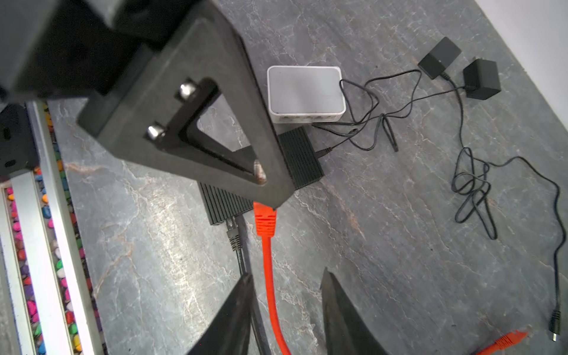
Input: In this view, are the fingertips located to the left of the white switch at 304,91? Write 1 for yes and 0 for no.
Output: 1
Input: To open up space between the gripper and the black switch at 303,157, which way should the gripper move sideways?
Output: Left
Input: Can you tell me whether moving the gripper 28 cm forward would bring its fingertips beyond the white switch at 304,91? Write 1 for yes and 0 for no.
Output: 1
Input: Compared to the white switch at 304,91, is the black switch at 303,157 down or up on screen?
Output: Down
